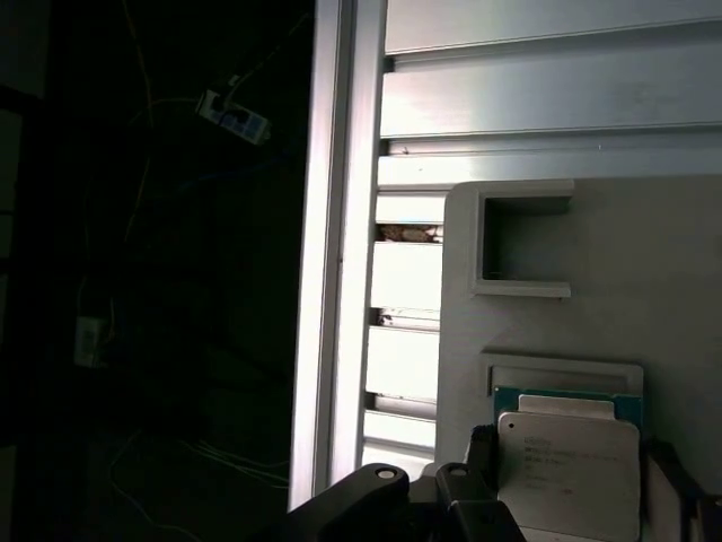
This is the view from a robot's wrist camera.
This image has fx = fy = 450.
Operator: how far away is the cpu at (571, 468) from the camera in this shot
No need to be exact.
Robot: 16 centimetres
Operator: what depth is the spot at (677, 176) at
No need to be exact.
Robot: 14 centimetres
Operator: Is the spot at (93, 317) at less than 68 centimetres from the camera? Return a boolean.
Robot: false
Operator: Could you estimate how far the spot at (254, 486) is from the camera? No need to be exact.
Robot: 111 centimetres
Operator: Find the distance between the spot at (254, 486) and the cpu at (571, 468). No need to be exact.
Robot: 110 centimetres
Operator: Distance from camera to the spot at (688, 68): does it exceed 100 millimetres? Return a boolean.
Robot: true
